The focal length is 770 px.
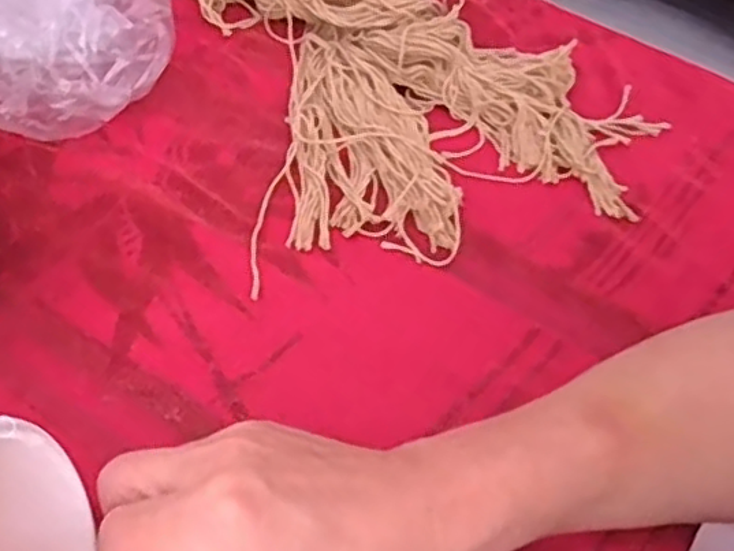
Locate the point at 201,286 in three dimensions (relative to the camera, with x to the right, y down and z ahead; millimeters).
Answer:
(-86, 5, 394)

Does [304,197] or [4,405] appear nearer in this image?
[4,405]

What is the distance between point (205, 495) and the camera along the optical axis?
0.25m

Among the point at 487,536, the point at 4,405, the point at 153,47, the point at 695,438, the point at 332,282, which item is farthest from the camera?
the point at 153,47

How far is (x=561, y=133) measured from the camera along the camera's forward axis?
461 millimetres

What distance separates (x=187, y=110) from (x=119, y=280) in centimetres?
13.2

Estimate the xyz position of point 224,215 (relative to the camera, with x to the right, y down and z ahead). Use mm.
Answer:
(-80, -34, 423)

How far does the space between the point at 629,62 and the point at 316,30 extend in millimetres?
208

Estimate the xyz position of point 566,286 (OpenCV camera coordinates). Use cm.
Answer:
(10.4, 0.5, 41.2)

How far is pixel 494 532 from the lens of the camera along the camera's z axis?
0.27 metres

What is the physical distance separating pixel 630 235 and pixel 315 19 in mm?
241

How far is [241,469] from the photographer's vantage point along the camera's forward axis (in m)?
0.26

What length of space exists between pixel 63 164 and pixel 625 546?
1.144 ft

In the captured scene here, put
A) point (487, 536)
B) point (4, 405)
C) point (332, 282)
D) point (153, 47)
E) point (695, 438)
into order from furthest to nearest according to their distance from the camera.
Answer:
point (153, 47), point (332, 282), point (4, 405), point (695, 438), point (487, 536)

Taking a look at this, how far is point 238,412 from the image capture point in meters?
0.35

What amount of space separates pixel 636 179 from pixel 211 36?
0.952 feet

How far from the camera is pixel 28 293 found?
384 millimetres

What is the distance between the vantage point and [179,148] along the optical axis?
1.485 feet

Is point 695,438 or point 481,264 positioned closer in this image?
point 695,438

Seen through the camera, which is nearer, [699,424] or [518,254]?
[699,424]

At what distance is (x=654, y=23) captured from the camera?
1.89 metres

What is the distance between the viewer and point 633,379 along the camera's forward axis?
0.32 meters

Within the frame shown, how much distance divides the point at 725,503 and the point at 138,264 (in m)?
0.29
